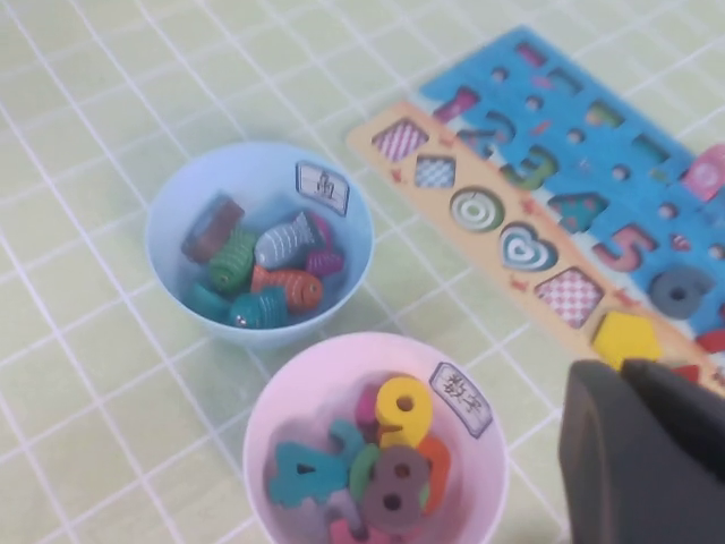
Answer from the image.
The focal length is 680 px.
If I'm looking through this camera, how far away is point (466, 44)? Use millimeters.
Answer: Roughly 532 millimeters.
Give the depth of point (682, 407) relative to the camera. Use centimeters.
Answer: Roughly 9.6 centimeters.
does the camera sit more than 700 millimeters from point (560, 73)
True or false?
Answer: False.
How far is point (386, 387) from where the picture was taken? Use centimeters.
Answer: Roughly 35.5 centimeters.
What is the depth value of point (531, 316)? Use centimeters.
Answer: Roughly 40.8 centimeters.
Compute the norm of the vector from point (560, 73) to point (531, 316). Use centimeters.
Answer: Roughly 21.5 centimeters.
